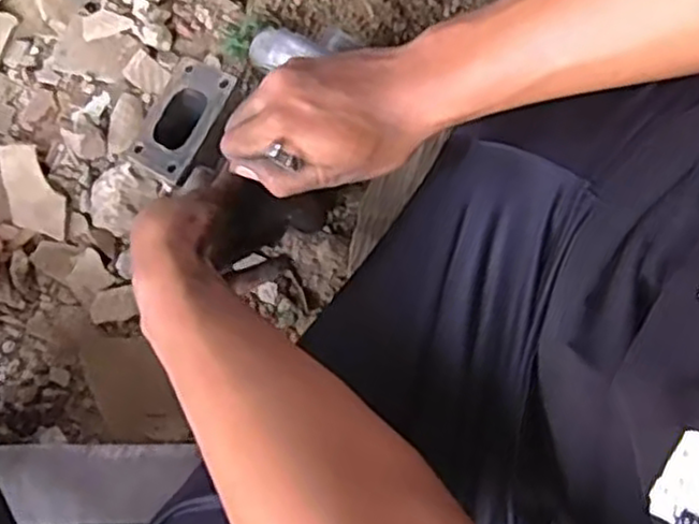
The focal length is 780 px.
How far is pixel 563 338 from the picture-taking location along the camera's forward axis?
0.334m

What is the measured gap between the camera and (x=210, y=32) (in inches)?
27.25

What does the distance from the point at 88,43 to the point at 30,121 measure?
86 mm

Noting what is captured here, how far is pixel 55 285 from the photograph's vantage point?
627mm

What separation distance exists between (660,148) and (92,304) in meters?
0.445

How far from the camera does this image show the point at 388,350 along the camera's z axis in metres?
0.436

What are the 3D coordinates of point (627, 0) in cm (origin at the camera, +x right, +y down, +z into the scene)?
(13.1, -12.4, 36.8)

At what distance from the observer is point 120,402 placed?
1.993 ft

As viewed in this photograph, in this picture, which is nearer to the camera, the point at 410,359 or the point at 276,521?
the point at 276,521

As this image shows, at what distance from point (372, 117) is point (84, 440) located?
349 mm

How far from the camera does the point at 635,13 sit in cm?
36.9

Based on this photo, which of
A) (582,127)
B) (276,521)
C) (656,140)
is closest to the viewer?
(276,521)

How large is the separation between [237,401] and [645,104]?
0.249 meters

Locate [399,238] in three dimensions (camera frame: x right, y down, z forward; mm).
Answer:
(29, -14, 459)

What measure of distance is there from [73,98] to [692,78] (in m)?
0.498

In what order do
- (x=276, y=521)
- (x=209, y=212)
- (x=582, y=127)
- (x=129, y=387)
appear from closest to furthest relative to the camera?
1. (x=276, y=521)
2. (x=582, y=127)
3. (x=209, y=212)
4. (x=129, y=387)

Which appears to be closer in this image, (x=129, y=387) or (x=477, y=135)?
(x=477, y=135)

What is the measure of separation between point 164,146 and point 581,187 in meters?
0.322

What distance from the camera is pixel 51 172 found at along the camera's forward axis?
63.5 cm

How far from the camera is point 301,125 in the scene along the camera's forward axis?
1.439ft

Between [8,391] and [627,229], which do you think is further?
[8,391]

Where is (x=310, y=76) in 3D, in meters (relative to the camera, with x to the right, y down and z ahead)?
(-0.022, -0.107, 0.447)

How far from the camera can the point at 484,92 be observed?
42.4 centimetres
